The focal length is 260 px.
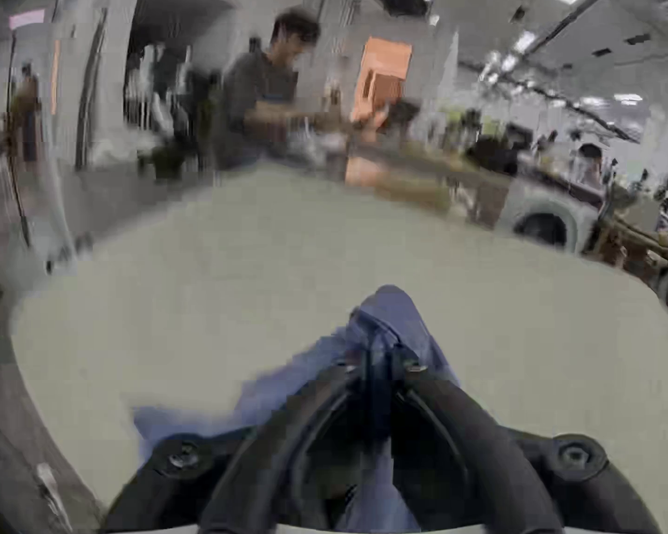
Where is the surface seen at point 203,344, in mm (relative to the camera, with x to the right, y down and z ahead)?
(-222, 134, 411)

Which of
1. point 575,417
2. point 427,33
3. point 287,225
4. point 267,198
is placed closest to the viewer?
point 575,417

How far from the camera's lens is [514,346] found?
462mm

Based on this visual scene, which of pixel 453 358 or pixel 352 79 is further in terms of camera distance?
pixel 352 79

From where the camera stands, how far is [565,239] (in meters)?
1.081

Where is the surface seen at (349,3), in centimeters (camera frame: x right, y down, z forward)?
(6.9, -565.4, 379.7)

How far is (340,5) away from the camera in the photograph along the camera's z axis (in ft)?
12.587

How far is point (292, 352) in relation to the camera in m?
0.429

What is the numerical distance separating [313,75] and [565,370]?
6.376m

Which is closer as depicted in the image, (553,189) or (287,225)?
(287,225)

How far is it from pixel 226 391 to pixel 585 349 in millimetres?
767

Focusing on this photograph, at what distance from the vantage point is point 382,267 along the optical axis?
0.676 meters

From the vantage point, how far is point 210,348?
40.9 cm

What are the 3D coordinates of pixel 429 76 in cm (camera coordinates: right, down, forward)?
(200.2, -422.4, 455.6)

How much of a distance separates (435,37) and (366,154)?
18.729 feet

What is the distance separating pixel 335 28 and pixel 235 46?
95.56 inches

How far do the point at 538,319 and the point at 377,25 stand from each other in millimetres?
6615

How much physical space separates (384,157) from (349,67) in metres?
5.496

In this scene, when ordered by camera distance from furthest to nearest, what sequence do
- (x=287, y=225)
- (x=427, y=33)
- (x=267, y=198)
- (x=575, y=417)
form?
(x=427, y=33), (x=267, y=198), (x=287, y=225), (x=575, y=417)

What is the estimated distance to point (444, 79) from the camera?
14.858 ft

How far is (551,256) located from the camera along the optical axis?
90.6 cm

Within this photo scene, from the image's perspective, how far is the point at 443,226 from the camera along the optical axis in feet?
3.296

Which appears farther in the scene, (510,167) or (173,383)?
(510,167)
